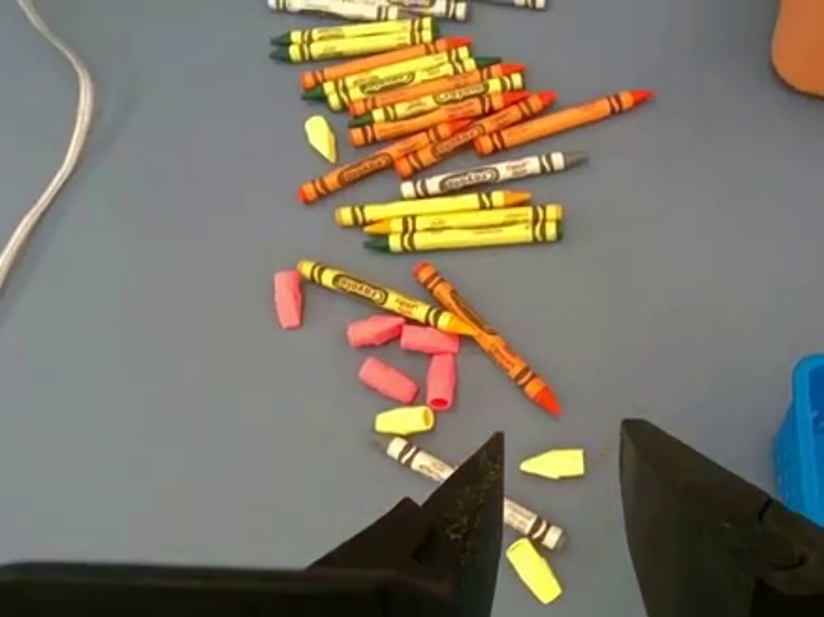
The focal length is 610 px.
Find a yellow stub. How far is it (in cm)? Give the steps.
Pixel: (525, 557)
Endpoints: (512, 544), (556, 598)
Size in pixels = √((556 − 512)² + (598 − 544)²) = 70 px
True size ≈ 2.5 cm
Distance from the camera = focal length × true size ÷ size in pixels = 610 × 2.5 ÷ 70 = 21.8 cm
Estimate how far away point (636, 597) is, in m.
0.230
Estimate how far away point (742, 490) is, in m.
0.077
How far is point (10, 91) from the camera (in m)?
0.339
